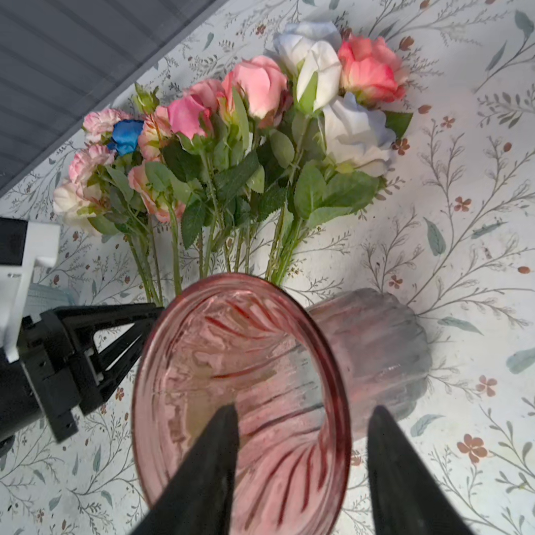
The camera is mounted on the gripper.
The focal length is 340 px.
<question>Which of the blue rose located at (129,129) and the pink rose located at (372,76) is the camera farther from?</question>
<answer>blue rose</answer>
<question>How wide do my fingers need to spread to hold the white rose located at (359,139), in centimetres? Roughly is fine. Number only.</question>
<answer>6</answer>
